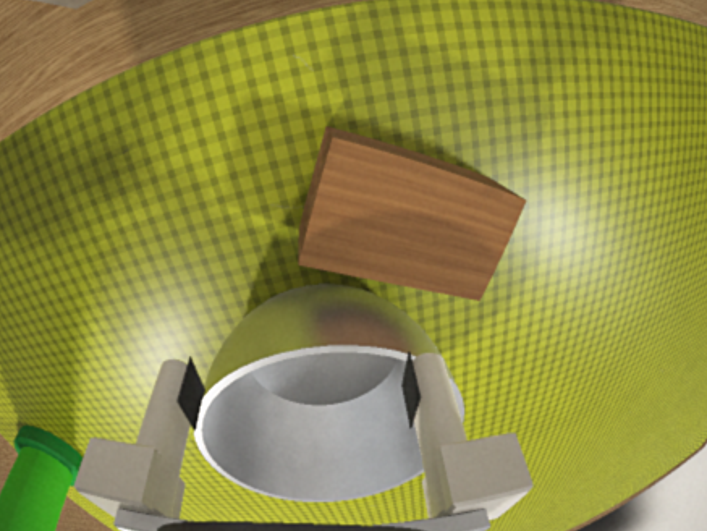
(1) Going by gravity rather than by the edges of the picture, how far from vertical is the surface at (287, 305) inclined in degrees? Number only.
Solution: 12
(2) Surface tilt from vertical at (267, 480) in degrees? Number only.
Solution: 1
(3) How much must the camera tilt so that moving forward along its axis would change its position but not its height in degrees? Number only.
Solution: 61
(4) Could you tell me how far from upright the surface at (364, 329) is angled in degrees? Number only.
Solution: 1
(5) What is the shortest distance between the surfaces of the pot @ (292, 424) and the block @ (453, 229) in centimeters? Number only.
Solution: 1.2
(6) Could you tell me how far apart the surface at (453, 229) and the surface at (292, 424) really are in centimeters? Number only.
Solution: 17.0
